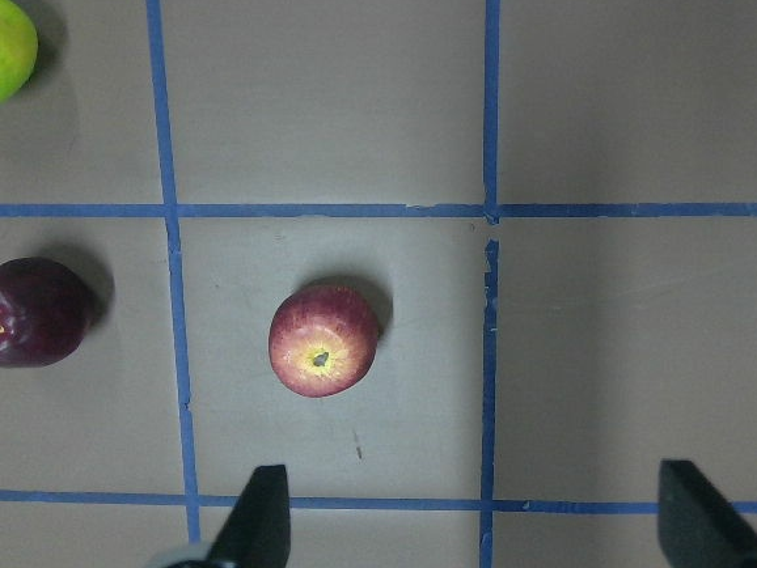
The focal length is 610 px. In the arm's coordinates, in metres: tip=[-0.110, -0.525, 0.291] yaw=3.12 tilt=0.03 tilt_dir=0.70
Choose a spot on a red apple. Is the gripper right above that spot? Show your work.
Red apple: pixel (324, 340)
Where the gripper would land: (452, 280)
Gap right in the picture ≈ -0.085 m
Gap up in the picture ≈ -0.029 m
Picture right, in the arm's axes = (cos(yaw), sin(yaw)) = (cos(3.12), sin(3.12)) = (-1.000, 0.022)
Picture up, in the arm's axes = (-sin(yaw), cos(yaw)) = (-0.022, -1.000)
Move = gap right * picture right + gap up * picture up = -0.085 * (-1.000, 0.022) + (-0.029) * (-0.022, -1.000) = (0.086, 0.027) m
New position = tip + move = (-0.110, -0.525) + (0.086, 0.027) = (-0.024, -0.498) m
Length of the move = sqrt(0.086^2 + 0.027^2) = 0.090 m
Lined up (within 0.02 m)? 0.090 >= 0.02, so no
